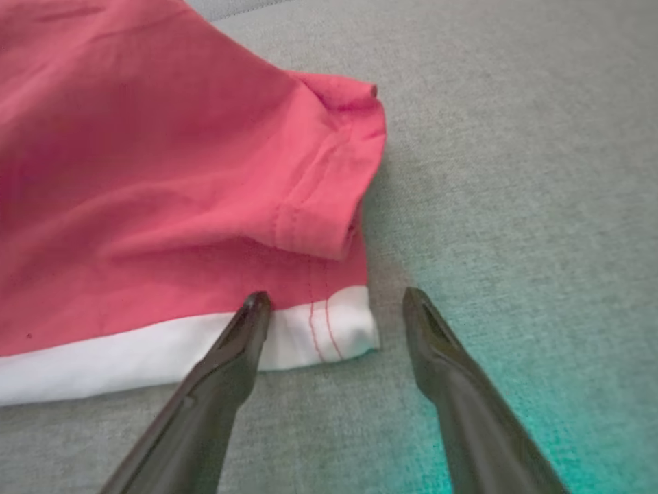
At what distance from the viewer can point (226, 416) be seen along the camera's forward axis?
73 millimetres

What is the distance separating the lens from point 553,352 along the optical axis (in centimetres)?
9.1

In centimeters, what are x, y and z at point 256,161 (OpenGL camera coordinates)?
(-2.6, 3.1, -12.6)

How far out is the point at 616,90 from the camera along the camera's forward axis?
148 millimetres

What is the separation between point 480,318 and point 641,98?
12.9 cm

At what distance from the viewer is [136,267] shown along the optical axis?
0.382ft

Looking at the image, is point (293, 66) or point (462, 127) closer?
point (462, 127)

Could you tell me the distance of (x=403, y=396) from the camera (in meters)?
0.091

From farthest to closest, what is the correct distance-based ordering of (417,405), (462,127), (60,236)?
1. (462,127)
2. (60,236)
3. (417,405)

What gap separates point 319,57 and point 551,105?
12.3 centimetres

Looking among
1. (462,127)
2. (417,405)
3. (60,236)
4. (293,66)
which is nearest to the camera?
(417,405)

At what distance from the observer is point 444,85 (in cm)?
16.6

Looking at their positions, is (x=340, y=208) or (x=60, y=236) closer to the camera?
(x=340, y=208)

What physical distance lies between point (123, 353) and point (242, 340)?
4.7cm

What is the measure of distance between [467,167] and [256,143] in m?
0.080

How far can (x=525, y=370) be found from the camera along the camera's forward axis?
9.0cm

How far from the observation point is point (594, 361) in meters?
0.088

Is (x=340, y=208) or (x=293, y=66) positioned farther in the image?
(x=293, y=66)

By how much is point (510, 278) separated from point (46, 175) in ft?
0.527

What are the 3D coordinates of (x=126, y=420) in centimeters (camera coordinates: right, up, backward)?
(-6.1, -5.2, -9.7)

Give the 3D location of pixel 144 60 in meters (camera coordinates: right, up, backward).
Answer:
(-0.064, 0.065, -0.123)

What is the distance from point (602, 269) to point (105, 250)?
0.532 ft

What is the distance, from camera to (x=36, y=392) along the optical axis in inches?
3.96
